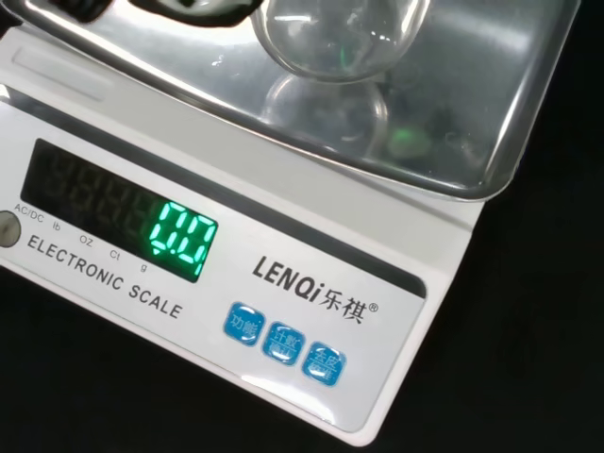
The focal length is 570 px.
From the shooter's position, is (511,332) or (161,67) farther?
(511,332)

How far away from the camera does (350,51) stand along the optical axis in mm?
201

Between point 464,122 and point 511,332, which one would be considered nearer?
point 464,122

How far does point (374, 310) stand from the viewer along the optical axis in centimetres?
20.1

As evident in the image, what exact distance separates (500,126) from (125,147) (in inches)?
5.21

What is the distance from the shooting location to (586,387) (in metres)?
0.232

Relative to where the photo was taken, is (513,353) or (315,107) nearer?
(315,107)

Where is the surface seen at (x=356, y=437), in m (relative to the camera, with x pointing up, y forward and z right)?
(-0.077, 0.211, 0.019)

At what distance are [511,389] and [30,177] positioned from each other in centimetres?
20.6

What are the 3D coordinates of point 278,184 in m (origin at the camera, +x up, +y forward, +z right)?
(0.015, 0.204, -0.009)

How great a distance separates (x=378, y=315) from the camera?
20.1 centimetres

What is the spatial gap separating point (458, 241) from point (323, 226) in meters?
0.047

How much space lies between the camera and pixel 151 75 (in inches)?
7.57

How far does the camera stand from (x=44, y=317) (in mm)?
235

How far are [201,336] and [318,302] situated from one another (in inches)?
1.84

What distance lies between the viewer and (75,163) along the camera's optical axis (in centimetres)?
21.9

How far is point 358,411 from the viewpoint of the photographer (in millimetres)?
208

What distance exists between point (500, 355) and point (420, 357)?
0.032m

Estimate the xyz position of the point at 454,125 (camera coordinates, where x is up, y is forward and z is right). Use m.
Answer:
(0.034, 0.193, 0.050)

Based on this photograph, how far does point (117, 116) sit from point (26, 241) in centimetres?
6.3

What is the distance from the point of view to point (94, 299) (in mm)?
223
